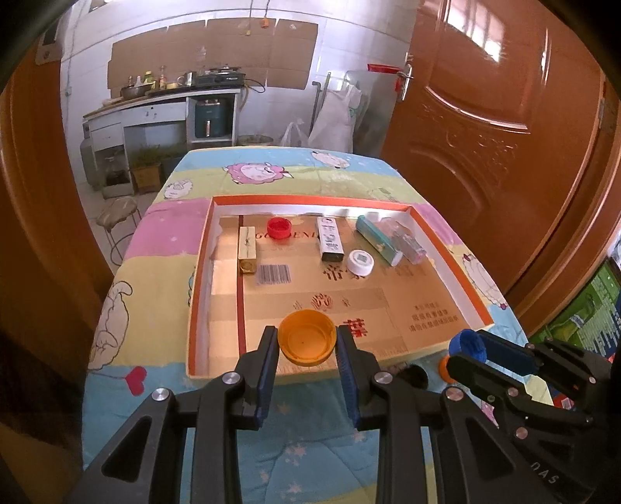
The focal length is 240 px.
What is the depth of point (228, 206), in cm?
29.4
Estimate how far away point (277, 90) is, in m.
1.511
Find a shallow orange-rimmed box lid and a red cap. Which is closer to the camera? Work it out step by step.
Shallow orange-rimmed box lid: at (307, 333), depth ≈ 12.4 cm
Red cap: at (279, 226), depth ≈ 29.9 cm
Comparison: 12.4 < 29.9
Answer: shallow orange-rimmed box lid
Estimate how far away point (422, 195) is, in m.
0.798
